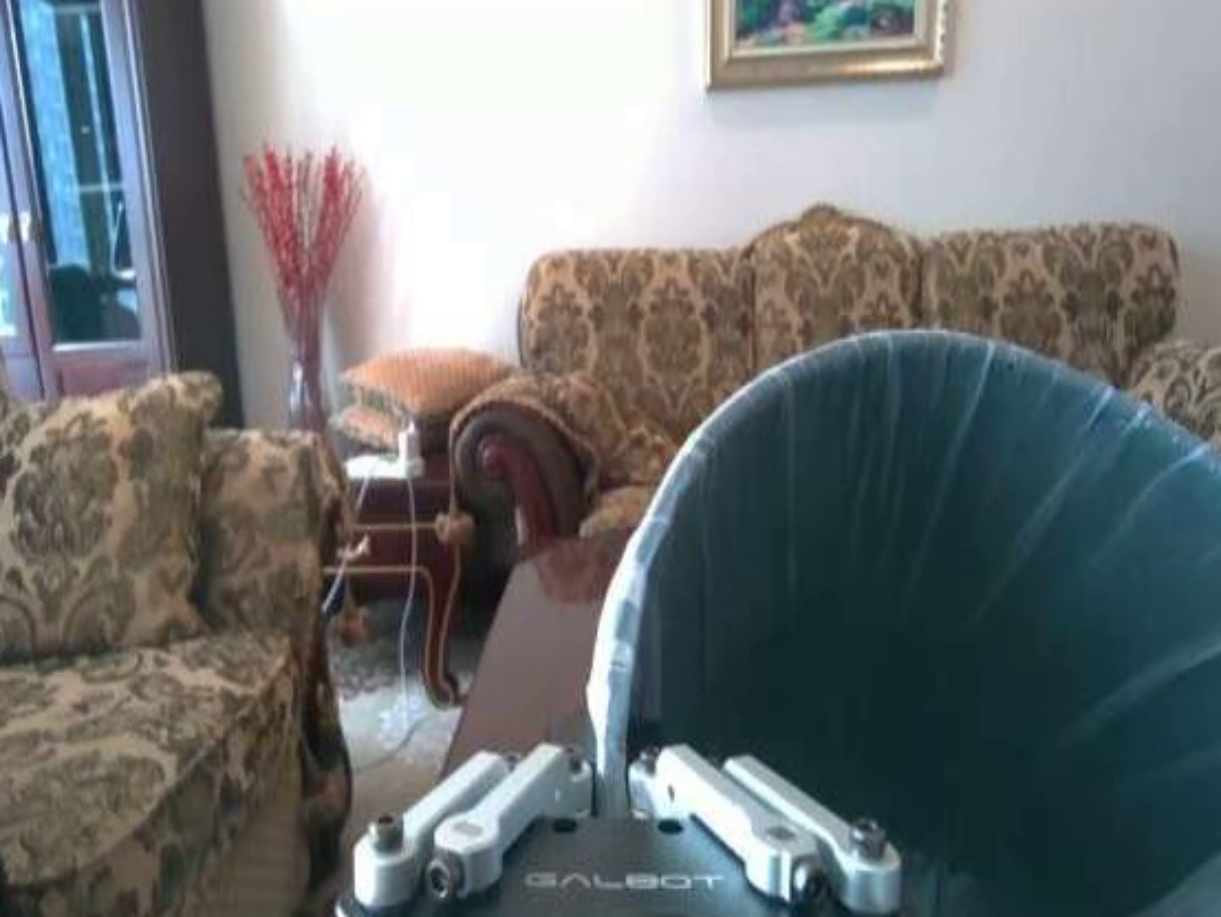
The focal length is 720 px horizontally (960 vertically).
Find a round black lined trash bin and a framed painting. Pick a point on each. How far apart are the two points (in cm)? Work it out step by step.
Round black lined trash bin: pixel (935, 574), depth: about 26.0 cm
Framed painting: pixel (787, 23), depth: about 246.2 cm
Difference in the image plane: about 139.9 cm
Depth difference = 246.2 - 26.0 = 220.2 cm
Straight-line distance = sqrt(difference in the image plane^2 + depth difference^2) = sqrt(139.9^2 + 220.2^2) = 260.9 cm
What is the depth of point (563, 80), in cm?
253.8
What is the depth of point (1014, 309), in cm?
222.3
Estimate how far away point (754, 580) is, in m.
0.246
